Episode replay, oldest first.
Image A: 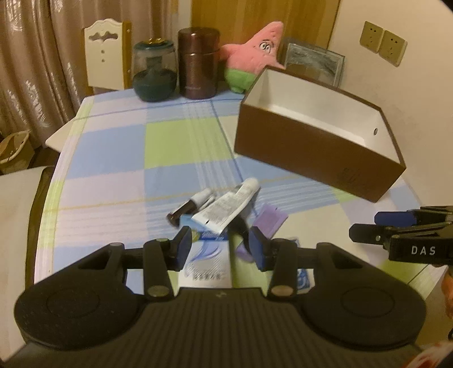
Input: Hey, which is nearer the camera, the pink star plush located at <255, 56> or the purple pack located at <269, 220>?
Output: the purple pack
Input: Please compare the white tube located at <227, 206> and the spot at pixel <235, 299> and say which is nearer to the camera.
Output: the spot at pixel <235, 299>
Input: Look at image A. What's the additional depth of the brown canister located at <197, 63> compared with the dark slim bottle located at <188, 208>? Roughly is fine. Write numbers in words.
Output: sixteen centimetres
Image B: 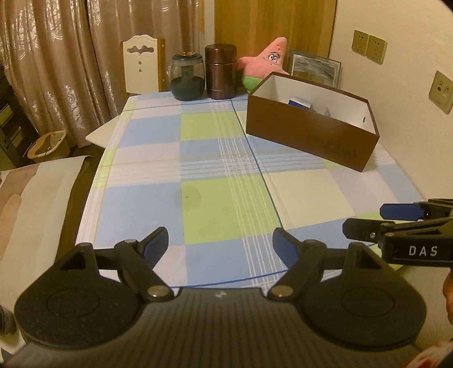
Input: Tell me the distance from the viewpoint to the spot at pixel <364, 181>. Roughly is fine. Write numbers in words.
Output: forty-four centimetres
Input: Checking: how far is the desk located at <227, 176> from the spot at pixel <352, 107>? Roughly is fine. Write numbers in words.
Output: forty-nine centimetres
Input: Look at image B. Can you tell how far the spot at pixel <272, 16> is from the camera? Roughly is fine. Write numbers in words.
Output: fifty-nine centimetres
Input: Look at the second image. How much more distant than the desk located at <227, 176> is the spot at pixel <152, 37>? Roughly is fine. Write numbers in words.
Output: forty-eight centimetres
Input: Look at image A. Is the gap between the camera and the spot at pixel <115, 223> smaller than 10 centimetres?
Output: no
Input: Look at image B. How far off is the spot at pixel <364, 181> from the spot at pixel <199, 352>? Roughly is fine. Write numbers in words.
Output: fifty-five centimetres
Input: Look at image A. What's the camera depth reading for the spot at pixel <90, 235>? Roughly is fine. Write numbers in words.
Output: twenty-eight centimetres
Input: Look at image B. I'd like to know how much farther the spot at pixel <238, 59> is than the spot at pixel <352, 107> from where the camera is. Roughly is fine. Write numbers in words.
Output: eleven centimetres
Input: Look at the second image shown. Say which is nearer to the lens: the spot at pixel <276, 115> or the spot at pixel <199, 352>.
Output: the spot at pixel <199, 352>
